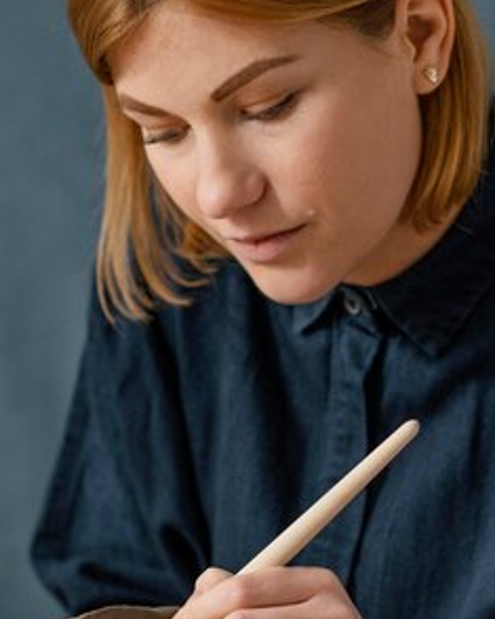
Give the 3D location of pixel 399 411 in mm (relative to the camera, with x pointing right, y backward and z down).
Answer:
(118, -1638, 79)

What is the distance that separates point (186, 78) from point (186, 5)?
5cm

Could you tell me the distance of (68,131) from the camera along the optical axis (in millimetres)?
2900

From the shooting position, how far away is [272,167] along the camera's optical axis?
1.43 m

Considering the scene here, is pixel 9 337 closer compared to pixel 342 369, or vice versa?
pixel 342 369

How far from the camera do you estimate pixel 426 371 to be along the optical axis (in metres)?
1.62

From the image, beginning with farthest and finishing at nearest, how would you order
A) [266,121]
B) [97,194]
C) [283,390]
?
[97,194] > [283,390] > [266,121]

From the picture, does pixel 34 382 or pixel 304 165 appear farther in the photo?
pixel 34 382

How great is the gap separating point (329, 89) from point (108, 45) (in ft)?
0.50

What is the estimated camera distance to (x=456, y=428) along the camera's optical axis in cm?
160

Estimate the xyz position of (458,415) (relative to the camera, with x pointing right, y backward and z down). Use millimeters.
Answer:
(160, -1603, 81)

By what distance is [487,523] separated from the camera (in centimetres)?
159

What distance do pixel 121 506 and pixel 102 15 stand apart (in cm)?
52

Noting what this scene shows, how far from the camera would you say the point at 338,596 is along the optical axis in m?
1.25

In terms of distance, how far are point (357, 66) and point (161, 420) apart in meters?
0.45

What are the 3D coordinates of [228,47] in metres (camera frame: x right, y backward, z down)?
(-0.01, -1.40, -0.17)

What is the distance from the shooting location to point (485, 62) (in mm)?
1612

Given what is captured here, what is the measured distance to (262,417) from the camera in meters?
1.72

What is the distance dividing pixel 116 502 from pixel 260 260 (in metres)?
0.41

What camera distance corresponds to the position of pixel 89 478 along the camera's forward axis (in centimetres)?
185

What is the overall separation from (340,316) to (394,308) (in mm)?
78

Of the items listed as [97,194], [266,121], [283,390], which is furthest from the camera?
[97,194]
